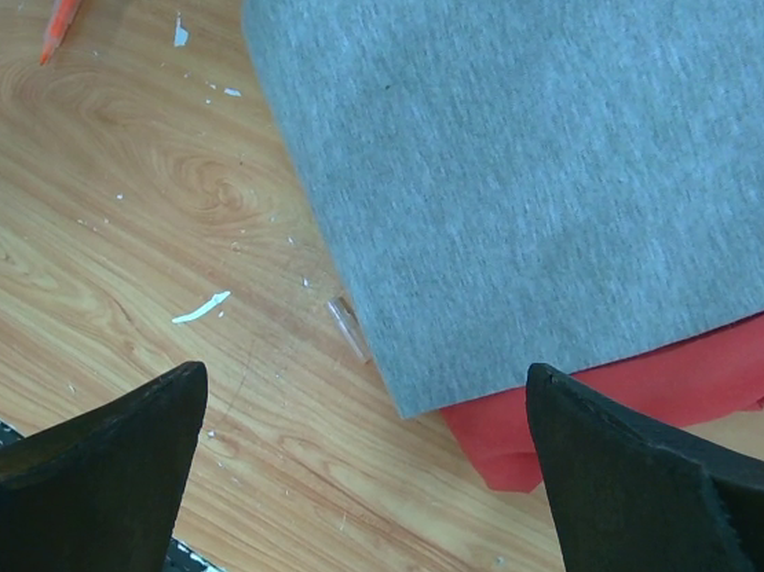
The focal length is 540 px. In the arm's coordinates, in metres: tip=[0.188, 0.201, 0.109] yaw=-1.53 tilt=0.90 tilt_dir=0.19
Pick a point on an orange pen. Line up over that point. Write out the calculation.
Orange pen: at (62, 15)
Spot straight below the gripper: (385, 355)
Error right in the picture ≈ -0.172 m
Error up in the picture ≈ 0.171 m
Picture right, in the arm's axes = (cos(yaw), sin(yaw)) = (cos(-1.53), sin(-1.53)) = (0.041, -0.999)
Picture up, in the arm's axes = (-sin(yaw), cos(yaw)) = (0.999, 0.041)
Move = error right * picture right + error up * picture up = -0.172 * (0.041, -0.999) + 0.171 * (0.999, 0.041) = (0.164, 0.179) m
Target = tip + move = (0.188, 0.201) + (0.164, 0.179) = (0.352, 0.380) m
Distance to move = sqrt(0.164^2 + 0.179^2) = 0.243 m
Lined up to begin with (within 0.02 m)? 0.243 >= 0.02, so no
